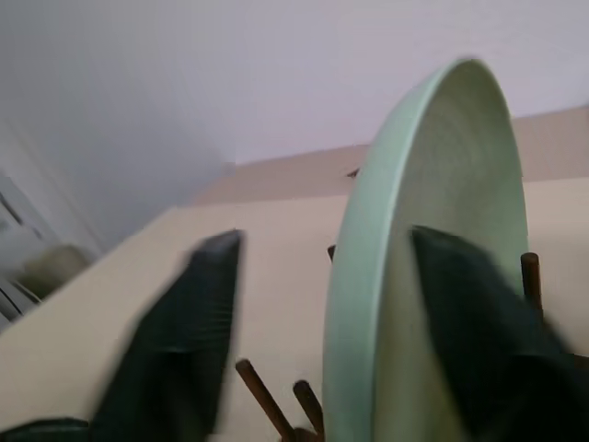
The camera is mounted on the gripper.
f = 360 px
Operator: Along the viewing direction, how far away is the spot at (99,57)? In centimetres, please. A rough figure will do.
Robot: 86
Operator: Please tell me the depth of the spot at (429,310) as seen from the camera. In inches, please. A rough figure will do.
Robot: 3
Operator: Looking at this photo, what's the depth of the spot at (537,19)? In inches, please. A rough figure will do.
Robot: 17
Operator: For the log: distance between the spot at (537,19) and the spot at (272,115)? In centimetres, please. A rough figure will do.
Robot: 44
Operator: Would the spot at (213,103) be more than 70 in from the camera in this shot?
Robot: No
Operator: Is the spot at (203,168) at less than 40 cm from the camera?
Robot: No
